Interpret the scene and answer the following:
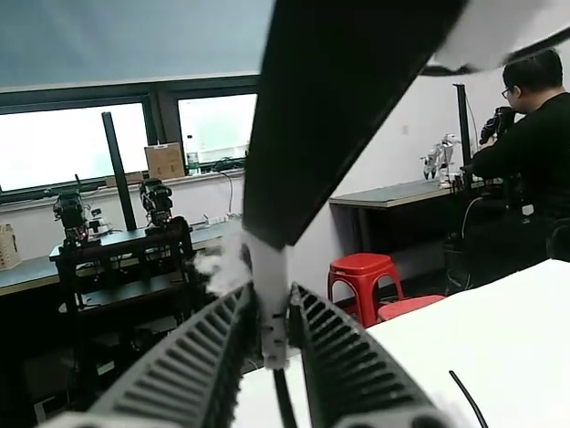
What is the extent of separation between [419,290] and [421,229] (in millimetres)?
299

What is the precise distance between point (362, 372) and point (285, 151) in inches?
1.96

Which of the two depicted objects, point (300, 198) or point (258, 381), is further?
point (258, 381)

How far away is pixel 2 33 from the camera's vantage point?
144.6cm

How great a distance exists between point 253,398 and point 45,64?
1550mm

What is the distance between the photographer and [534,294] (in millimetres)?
565

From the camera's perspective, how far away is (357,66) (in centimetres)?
6.5

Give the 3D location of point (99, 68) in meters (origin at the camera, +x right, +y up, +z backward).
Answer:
(-0.700, 0.548, -1.566)

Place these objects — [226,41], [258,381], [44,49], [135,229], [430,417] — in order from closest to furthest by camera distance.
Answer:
[430,417] < [258,381] < [135,229] < [44,49] < [226,41]

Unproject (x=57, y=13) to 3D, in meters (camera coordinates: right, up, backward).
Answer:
(-0.826, 0.730, -1.502)

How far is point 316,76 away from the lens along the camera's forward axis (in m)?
0.069

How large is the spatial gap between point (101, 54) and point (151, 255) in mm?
864

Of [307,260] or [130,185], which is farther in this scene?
[307,260]

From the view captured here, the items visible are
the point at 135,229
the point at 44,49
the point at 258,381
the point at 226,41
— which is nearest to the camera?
the point at 258,381

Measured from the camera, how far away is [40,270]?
1.207m

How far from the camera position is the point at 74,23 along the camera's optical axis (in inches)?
59.96

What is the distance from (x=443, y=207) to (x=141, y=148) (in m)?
1.360

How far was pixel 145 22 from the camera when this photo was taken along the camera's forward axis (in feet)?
5.283

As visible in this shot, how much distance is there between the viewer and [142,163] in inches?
68.05

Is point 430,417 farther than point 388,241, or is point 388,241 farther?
point 388,241

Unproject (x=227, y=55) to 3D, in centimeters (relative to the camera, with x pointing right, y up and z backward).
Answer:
(-24.2, 66.8, -173.9)

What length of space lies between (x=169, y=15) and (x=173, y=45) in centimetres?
11.4

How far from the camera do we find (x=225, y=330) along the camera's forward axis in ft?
0.333
